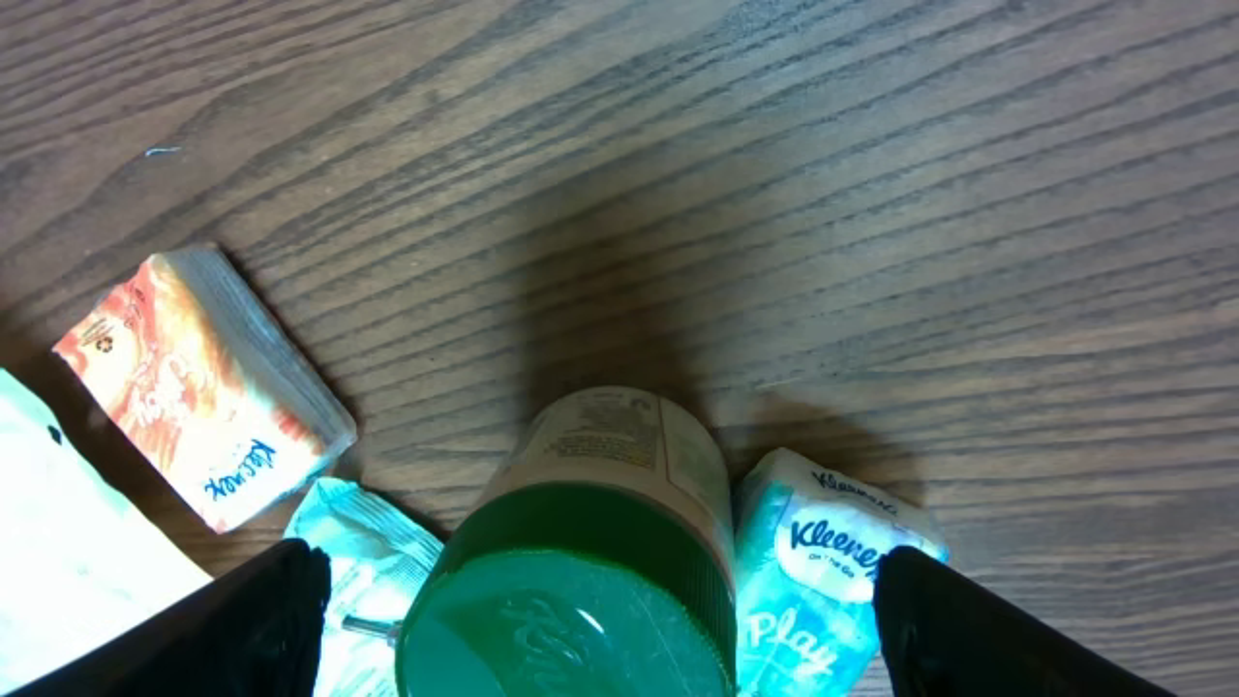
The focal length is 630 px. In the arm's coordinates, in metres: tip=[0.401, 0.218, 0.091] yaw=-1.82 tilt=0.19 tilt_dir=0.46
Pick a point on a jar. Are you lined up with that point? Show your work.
Jar: at (581, 579)
Spot straight below the gripper: (627, 509)
Gap right in the picture ≈ -0.006 m
Gap up in the picture ≈ -0.007 m
Picture right, in the arm's axes = (cos(yaw), sin(yaw)) = (cos(-1.82), sin(-1.82)) = (-0.247, -0.969)
Picture up, in the arm's axes = (-sin(yaw), cos(yaw)) = (0.969, -0.247)
Move = gap right × picture right + gap up × picture up = -0.006 × (-0.247, -0.969) + (-0.007) × (0.969, -0.247) = (-0.005, 0.008) m
Goal = tip + move = (0.401, 0.218) + (-0.005, 0.008) = (0.396, 0.226) m
Distance to move = √((-0.005)² + 0.008²) = 0.009 m
Lined up (within 0.02 m)? 0.009 < 0.02, so yes
